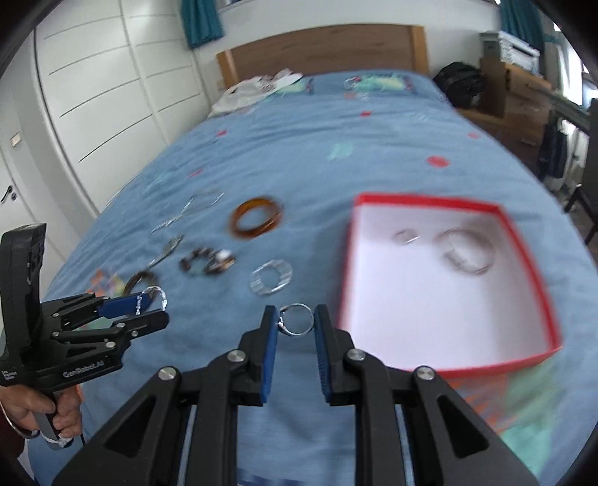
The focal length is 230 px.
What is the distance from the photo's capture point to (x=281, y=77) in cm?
109.8

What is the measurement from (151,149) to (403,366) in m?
1.644

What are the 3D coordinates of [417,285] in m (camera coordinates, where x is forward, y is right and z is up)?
(0.204, 0.121, -0.033)

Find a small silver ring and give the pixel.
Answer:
(298,318)

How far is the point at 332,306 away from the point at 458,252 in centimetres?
16.3

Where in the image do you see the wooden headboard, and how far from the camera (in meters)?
(321, 57), 1.162 meters

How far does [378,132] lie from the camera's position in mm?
489

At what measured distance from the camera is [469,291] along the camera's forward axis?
18.2 centimetres

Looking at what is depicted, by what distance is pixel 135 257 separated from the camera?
0.333 m

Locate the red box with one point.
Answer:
(537, 300)

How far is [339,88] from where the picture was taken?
3.228 ft

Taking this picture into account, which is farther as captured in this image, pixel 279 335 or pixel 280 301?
pixel 280 301

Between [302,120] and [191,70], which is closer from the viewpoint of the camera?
[302,120]

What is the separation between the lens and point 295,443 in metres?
0.130

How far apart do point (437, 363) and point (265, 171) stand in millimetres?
410

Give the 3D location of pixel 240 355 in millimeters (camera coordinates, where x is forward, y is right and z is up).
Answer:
(78, -21, -39)

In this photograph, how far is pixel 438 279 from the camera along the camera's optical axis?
0.202 metres

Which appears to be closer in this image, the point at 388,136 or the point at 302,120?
the point at 388,136

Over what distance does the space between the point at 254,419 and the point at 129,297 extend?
0.159 meters

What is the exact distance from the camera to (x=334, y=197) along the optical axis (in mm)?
321

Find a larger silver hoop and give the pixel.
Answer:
(468, 252)
